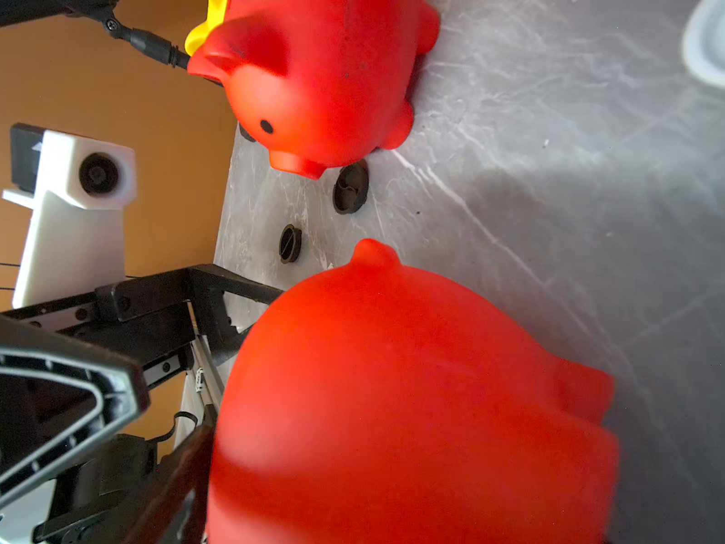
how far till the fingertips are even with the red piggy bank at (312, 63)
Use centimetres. 9.4 centimetres
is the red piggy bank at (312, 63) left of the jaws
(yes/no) Yes
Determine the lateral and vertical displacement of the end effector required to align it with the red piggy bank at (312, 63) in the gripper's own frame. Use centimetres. 1.6 centimetres left, 10.2 centimetres up
